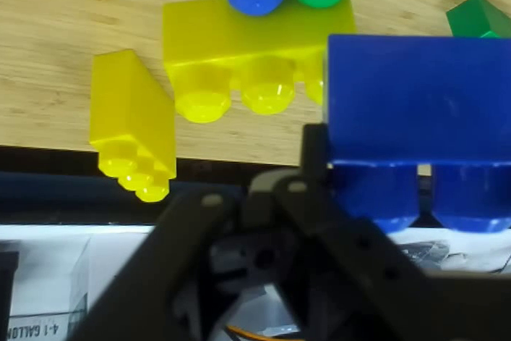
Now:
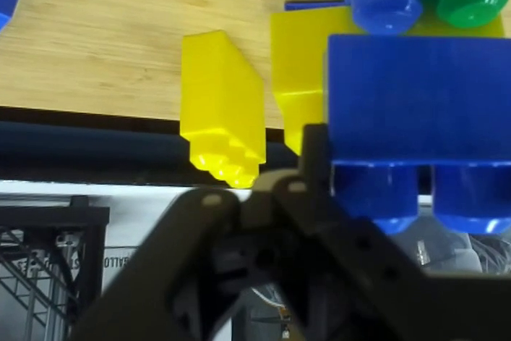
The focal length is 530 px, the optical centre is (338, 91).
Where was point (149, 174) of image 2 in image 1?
[62, 214]
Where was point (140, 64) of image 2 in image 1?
[51, 86]
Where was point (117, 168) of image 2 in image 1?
[27, 206]
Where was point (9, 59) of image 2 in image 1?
out of view
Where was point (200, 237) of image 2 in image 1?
on the gripper
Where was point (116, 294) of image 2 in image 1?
on the gripper
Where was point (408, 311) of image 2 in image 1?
on the gripper
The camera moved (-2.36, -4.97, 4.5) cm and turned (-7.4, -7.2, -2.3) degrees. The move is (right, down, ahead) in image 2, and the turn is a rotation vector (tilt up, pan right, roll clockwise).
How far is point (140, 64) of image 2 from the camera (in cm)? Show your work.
Match in image 1: (51, 86)
Lens distortion: small
With the camera's turn undone = (51, 86) rotated by (7.4, 7.2, 2.3) degrees = (131, 10)
Parallax in y = 10 - 64 = -54 px
Pixels from centre = 10 - 91 = -81 px
Depth = (focal length * move down - pixels from centre * move ahead) / parallax = (530 * (-4.97) - (-81) * 4.5) / (-54) = (-2634.1 - (-364.5)) / (-54) = -2269.6 / (-54) = 42.0 cm
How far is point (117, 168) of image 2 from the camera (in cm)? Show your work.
Match in image 1: (27, 206)
Lens distortion: small
With the camera's turn undone = (27, 206) rotated by (7.4, 7.2, 2.3) degrees = (113, 121)
Parallax in y = 121 - 168 = -47 px
Pixels from centre = 121 - 91 = 30 px
Depth = (focal length * move down - pixels from centre * move ahead) / parallax = (530 * (-4.97) - 30 * 4.5) / (-47) = (-2634.1 - 135) / (-47) = -2769.1 / (-47) = 58.9 cm
